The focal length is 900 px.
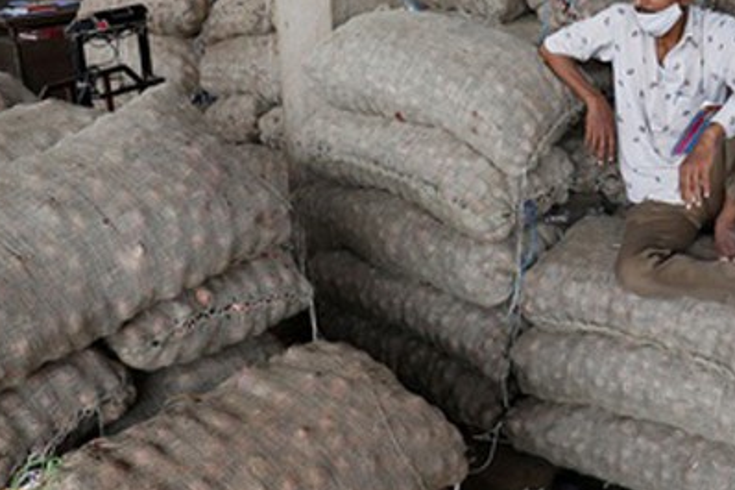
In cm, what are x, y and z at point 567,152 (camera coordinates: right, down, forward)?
(70, -32, 307)

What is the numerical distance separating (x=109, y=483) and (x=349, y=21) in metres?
2.05

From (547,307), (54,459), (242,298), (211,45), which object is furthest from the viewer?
(211,45)

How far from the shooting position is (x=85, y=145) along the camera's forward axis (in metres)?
2.27

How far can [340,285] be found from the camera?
335cm

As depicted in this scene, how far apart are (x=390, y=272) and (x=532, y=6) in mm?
1196

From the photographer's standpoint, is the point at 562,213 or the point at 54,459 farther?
the point at 562,213

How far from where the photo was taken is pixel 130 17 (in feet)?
12.4

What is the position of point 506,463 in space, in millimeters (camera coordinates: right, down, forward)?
(481, 741, 3042)

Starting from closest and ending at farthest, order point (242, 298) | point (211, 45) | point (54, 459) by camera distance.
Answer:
1. point (54, 459)
2. point (242, 298)
3. point (211, 45)

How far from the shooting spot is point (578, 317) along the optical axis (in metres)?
2.70

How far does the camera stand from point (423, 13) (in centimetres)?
316

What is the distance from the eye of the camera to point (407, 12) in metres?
3.23

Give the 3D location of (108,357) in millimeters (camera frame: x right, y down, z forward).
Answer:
(-600, 263, 2221)

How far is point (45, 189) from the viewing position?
6.92 ft

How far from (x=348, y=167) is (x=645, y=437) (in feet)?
4.35

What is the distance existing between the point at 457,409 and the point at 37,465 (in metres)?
1.49

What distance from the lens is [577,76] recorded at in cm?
287

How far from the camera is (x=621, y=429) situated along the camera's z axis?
2.70m

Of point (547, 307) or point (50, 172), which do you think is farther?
point (547, 307)

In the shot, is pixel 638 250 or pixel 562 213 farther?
pixel 562 213

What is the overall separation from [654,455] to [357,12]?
215 centimetres

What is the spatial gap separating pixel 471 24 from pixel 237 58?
145 cm
